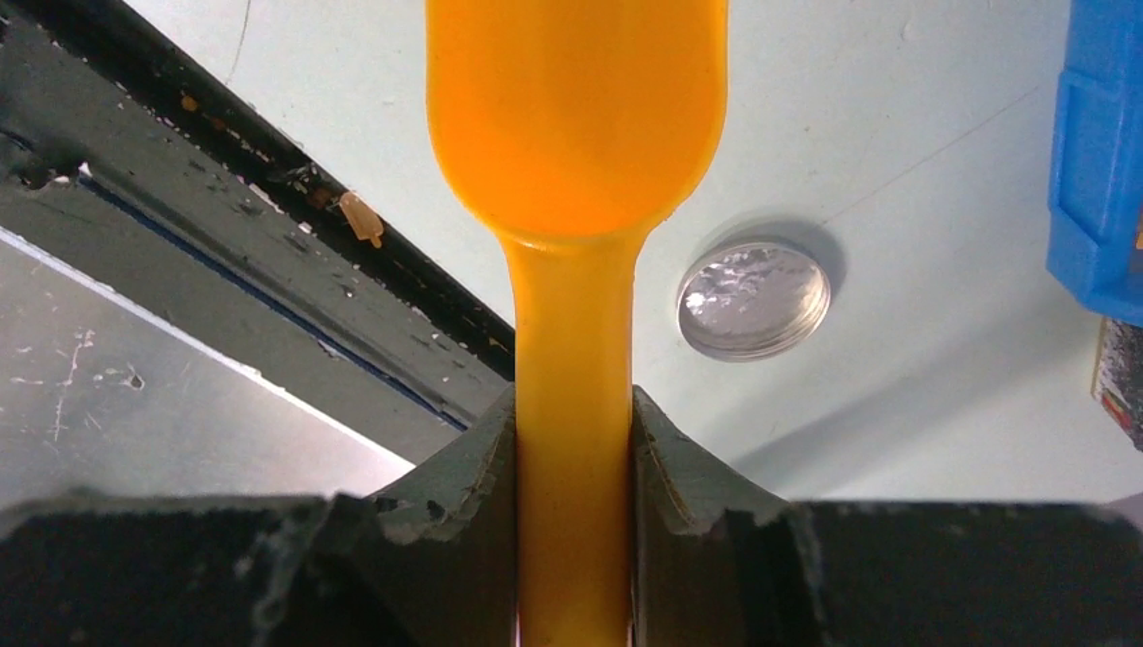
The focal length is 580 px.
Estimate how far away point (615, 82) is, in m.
0.10
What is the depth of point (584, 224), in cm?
10.5
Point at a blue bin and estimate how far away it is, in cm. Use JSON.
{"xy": [1097, 147], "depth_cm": 23.2}
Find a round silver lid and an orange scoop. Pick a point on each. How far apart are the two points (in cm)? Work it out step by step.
Round silver lid: pixel (755, 286), depth ≈ 33.1 cm
Orange scoop: pixel (577, 84), depth ≈ 10.1 cm
Difference in the image plane ≈ 10.4 cm
Depth difference = 33.1 − 10.1 = 23.0 cm
Straight-line distance = √(difference in the image plane² + depth difference²) = √(10.4² + 23.0²) = 25.2 cm
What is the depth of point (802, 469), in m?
0.46
